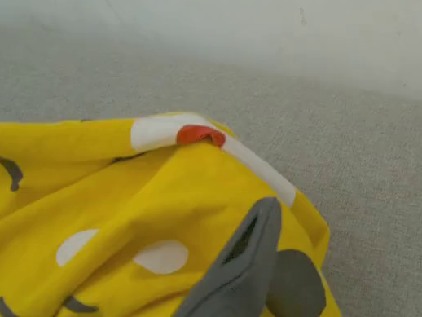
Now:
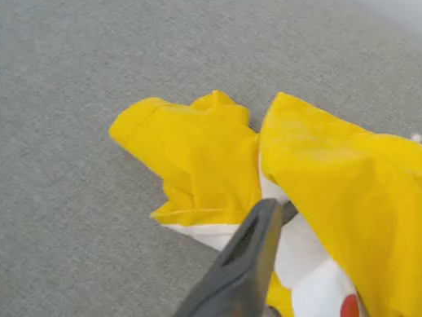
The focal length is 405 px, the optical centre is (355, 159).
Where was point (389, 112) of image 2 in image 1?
[294, 136]
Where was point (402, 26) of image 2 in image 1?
[303, 78]
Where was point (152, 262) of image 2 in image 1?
out of view
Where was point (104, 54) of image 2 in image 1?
out of view
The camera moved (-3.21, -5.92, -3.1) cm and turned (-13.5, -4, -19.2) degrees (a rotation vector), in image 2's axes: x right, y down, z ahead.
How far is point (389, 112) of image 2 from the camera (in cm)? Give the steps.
Same point in image 1: (294, 136)
Lens distortion: small
Corrected for the turn = (294, 136) rotated by (13.5, 4, 19.2) degrees = (348, 24)
Disparity in y = 24 - 112 = -88 px
Pixels from centre = 24 - 159 = -135 px
Depth = (focal length * move down - pixels from centre * move ahead) / disparity = (405 * (-5.92) - (-135) * (-3.1)) / (-88) = (-2397.6 - 418.5) / (-88) = -2816.1 / (-88) = 32.0 cm
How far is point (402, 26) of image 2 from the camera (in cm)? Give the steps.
Same point in image 1: (303, 78)
Lens distortion: small
Corrected for the turn = (303, 78) rotated by (13.5, 4, 19.2) degrees = (377, -35)
Disparity in y = -35 - 26 = -61 px
Pixels from centre = -35 - 159 = -194 px
Depth = (focal length * move down - pixels from centre * move ahead) / disparity = (405 * (-5.92) - (-194) * (-3.1)) / (-61) = (-2397.6 - 601.4) / (-61) = -2999 / (-61) = 49.2 cm
